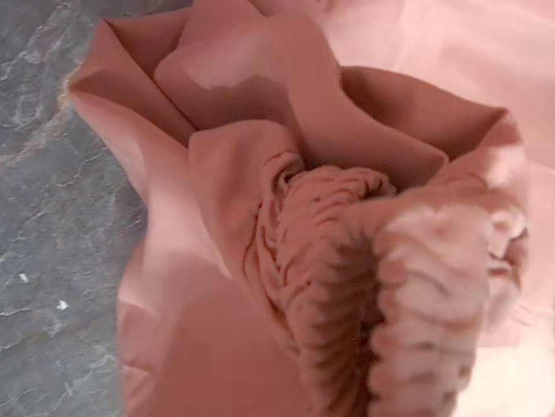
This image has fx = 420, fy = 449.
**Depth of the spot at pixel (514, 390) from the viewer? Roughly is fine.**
23 cm

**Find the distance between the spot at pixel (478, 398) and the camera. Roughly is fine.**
23 cm

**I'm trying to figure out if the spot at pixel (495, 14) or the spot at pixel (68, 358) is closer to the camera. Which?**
the spot at pixel (495, 14)

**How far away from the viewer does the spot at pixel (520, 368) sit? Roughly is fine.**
22 cm

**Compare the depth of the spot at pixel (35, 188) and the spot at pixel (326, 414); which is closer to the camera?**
the spot at pixel (326, 414)

